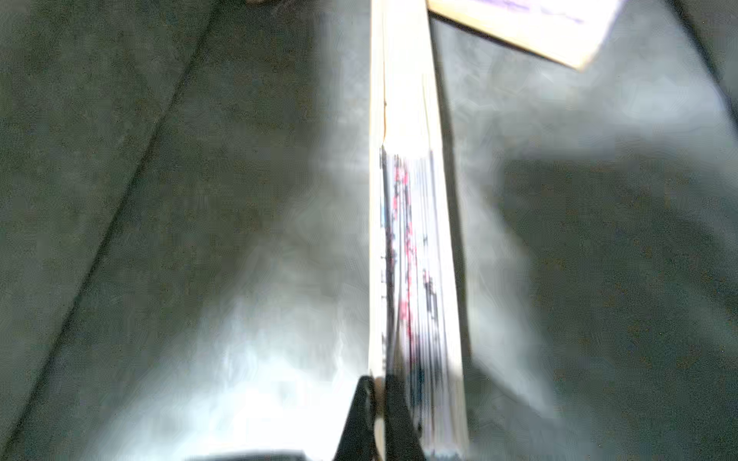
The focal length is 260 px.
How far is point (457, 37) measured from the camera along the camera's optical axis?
0.483 ft

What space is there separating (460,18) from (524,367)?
0.547 ft

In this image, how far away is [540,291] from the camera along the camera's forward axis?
0.112m

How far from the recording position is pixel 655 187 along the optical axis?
0.378 ft

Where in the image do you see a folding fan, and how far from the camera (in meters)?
(415, 259), 0.110 meters

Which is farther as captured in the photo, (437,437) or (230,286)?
(230,286)

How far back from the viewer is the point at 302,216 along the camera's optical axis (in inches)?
4.87

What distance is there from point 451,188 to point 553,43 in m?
0.089

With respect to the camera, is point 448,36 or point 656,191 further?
point 448,36

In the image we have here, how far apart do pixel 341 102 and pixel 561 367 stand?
15.1cm

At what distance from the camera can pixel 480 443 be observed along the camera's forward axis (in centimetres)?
10.1

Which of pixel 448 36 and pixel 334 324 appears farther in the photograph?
pixel 448 36

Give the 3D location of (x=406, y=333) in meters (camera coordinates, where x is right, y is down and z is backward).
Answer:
(0.014, 0.036, -0.103)

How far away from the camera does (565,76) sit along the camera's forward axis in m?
0.134

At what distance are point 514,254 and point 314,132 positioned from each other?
112 mm

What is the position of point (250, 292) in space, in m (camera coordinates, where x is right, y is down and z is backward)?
(-0.054, 0.023, -0.116)

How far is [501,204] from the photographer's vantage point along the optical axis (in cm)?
12.3

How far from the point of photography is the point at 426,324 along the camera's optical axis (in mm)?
104
